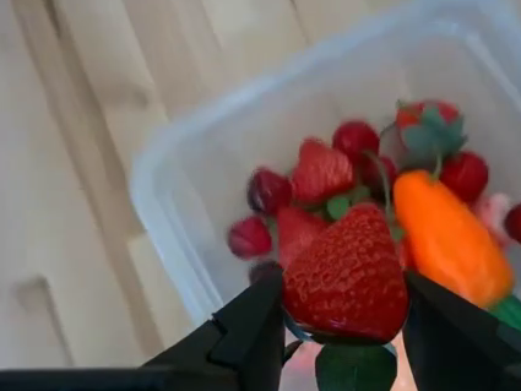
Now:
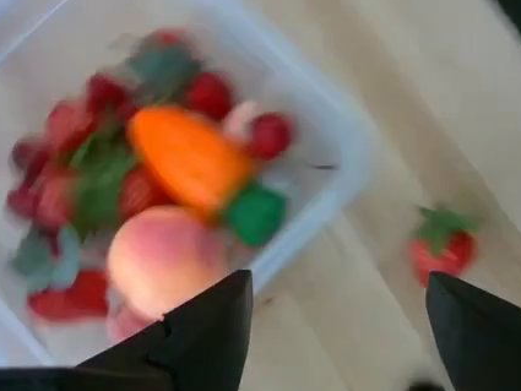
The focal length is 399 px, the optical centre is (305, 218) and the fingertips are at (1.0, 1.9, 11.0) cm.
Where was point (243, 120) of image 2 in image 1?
[501, 215]
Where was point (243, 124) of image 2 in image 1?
[501, 219]
